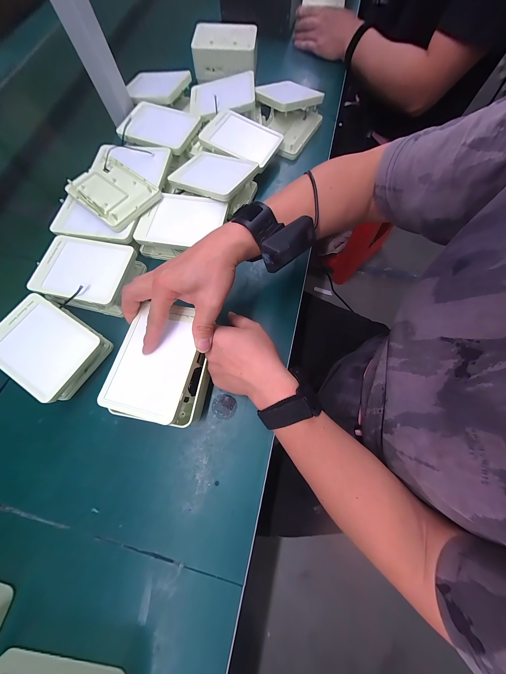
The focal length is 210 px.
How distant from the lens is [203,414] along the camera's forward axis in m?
0.301

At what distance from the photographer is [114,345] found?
1.081ft

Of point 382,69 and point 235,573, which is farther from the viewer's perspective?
point 382,69

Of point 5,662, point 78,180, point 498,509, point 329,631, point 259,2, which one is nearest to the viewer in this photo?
point 498,509

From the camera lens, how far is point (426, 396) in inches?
9.26

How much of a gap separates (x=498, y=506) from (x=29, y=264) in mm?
683

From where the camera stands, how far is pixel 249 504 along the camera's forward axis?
0.877ft

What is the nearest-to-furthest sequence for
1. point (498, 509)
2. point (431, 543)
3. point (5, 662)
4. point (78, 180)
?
point (498, 509) < point (431, 543) < point (5, 662) < point (78, 180)

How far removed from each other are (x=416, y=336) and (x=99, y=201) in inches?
19.32

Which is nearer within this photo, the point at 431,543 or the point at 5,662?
the point at 431,543

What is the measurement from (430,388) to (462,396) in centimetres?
4.2

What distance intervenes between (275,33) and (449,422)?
941 millimetres

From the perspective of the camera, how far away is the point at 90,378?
32.0cm

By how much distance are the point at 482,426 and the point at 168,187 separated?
1.726 ft

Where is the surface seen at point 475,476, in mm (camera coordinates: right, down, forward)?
(178, 111, 171)

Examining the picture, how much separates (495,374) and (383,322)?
1.172m

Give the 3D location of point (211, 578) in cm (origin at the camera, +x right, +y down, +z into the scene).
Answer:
(-4.7, 27.8, 24.6)

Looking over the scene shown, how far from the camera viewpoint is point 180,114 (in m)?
0.417

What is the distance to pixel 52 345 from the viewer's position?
0.954 feet

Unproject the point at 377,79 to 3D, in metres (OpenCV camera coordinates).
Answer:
(0.283, -0.586, 0.487)

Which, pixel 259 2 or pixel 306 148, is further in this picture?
pixel 259 2

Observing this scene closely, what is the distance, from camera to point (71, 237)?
1.104 ft

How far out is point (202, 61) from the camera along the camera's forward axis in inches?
18.68
